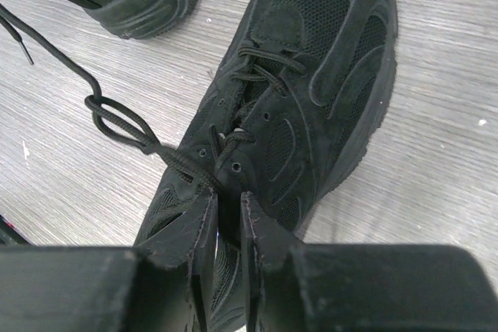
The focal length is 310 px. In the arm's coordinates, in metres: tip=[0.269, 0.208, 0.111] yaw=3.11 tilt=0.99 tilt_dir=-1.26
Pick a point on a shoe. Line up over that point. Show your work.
Shoe: pixel (290, 113)
Where the gripper would land: (228, 195)
Offset right in the picture ≈ 0.025 m
Offset up in the picture ≈ 0.041 m
Picture right, in the arm's axes = (cos(yaw), sin(yaw)) = (cos(3.11), sin(3.11)) = (-1.000, 0.032)
Picture up, in the arm's axes = (-sin(yaw), cos(yaw)) = (-0.032, -1.000)
Move = offset right × picture right + offset up × picture up = 0.025 × (-1.000, 0.032) + 0.041 × (-0.032, -1.000) = (-0.026, -0.040) m
Goal = tip + move = (0.269, 0.208) + (-0.026, -0.040) = (0.243, 0.168) m
Length of the move = √((-0.026)² + (-0.040)²) = 0.048 m
Lined up before the move (within 0.02 m)? 0.048 ≥ 0.02, so no
